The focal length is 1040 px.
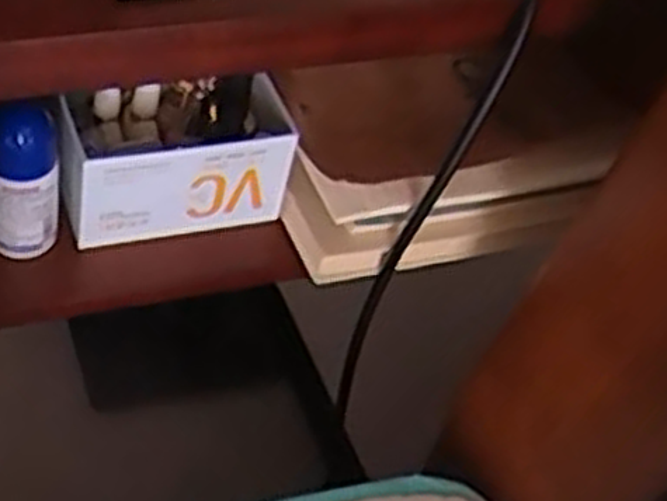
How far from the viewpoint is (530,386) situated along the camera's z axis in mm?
576

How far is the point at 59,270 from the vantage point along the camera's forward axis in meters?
0.600

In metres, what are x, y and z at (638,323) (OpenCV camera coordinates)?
(0.137, 0.032, 0.508)

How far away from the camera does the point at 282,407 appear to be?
131.1 centimetres

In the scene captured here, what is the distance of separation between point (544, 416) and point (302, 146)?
0.192 m

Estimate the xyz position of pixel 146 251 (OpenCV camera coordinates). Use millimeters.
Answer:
(-111, 1, 615)

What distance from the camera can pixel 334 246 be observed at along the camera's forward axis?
1.956ft

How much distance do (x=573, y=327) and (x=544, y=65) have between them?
197 mm

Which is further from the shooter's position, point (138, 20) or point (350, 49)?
point (350, 49)

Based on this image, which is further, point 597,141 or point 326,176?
point 597,141

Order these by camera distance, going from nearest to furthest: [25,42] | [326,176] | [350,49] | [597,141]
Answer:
[25,42] < [350,49] < [326,176] < [597,141]

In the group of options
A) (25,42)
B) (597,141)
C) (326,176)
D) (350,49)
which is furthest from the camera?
(597,141)

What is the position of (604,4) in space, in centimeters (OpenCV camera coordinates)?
(15.1, -14.0, 60.8)

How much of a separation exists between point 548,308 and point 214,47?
241mm

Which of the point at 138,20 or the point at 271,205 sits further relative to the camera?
the point at 271,205

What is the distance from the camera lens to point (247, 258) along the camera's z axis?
63.8 centimetres

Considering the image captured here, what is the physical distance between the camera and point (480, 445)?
0.602 metres

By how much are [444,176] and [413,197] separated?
22 millimetres

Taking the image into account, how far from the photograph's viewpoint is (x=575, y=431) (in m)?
0.535

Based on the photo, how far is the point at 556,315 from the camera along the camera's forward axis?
1.906 feet

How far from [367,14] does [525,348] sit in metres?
0.210

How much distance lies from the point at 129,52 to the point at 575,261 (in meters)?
0.272

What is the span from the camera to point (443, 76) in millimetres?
681
